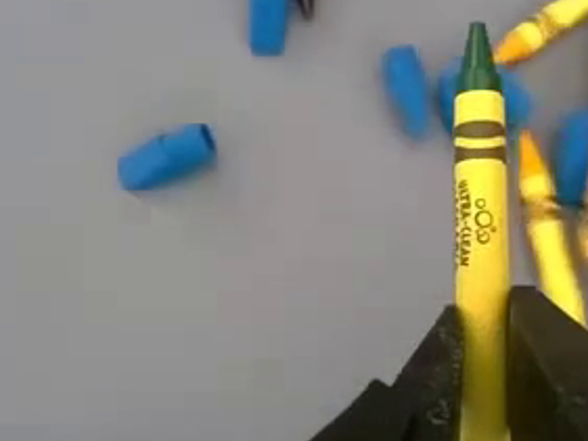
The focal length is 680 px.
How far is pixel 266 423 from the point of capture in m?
0.164

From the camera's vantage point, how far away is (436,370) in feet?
0.242

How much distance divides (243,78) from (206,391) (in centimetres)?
8.1

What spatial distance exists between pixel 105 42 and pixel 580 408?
0.518 feet

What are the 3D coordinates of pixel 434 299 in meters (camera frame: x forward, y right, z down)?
(0.171, 0.036, 0.020)

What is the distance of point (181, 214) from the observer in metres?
0.175

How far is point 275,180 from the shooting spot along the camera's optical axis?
0.177 m

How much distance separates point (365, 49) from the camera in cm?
18.6

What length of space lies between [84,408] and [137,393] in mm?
12

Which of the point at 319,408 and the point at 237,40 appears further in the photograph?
the point at 237,40

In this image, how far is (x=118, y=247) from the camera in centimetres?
17.3

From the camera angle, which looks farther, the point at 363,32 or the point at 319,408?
the point at 363,32

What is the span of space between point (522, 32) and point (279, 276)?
0.310 feet

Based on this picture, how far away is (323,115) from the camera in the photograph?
182mm

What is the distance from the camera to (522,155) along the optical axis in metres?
0.175

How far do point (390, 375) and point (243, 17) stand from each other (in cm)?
10.3

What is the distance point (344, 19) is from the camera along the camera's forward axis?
188 millimetres

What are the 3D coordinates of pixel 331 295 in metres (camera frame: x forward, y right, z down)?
(0.171, 0.010, 0.019)

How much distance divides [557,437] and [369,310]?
106 millimetres

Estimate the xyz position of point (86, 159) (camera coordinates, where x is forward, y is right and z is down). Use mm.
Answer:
(178, -51, -15)
